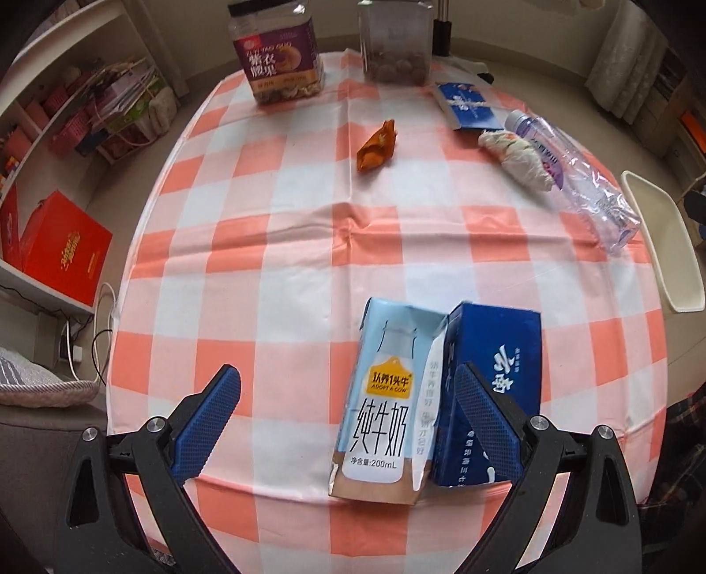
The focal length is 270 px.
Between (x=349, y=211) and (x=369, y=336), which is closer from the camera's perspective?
(x=369, y=336)

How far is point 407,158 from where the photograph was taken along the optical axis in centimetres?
23.4

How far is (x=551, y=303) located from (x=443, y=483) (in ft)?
0.525

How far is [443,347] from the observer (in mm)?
150

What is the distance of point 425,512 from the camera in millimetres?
136

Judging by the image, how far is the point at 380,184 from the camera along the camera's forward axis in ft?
0.741

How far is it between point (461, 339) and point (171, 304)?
23.4 centimetres

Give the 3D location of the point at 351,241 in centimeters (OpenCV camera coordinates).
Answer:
(0.3, -3.9, 20.9)

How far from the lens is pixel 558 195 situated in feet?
0.673

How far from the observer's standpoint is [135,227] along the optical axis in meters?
0.622

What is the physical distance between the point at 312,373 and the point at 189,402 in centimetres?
10.9

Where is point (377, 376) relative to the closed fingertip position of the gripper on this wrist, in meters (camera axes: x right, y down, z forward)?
(0.017, 0.011, 0.013)

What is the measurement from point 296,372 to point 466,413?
0.397 feet

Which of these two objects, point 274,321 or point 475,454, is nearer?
point 475,454

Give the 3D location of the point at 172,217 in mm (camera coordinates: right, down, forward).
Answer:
(-192, -82, 245)

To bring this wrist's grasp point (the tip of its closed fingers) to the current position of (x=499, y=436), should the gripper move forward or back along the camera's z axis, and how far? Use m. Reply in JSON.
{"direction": "back", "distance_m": 0.063}

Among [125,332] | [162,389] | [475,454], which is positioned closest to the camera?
[475,454]

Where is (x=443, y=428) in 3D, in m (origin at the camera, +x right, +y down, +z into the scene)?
(0.053, 0.076, 0.132)

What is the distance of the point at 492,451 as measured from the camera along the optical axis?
0.069 metres

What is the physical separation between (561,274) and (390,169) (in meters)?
0.181

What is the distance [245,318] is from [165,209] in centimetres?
18.3

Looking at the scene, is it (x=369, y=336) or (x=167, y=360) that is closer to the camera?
(x=369, y=336)

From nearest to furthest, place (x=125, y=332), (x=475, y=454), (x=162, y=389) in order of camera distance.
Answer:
1. (x=475, y=454)
2. (x=162, y=389)
3. (x=125, y=332)

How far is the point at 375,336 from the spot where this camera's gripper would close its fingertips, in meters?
0.027

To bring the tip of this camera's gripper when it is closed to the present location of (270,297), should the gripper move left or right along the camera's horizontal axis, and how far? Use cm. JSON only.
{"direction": "left", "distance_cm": 5.8}

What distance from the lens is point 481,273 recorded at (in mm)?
190

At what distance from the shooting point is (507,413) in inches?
2.79
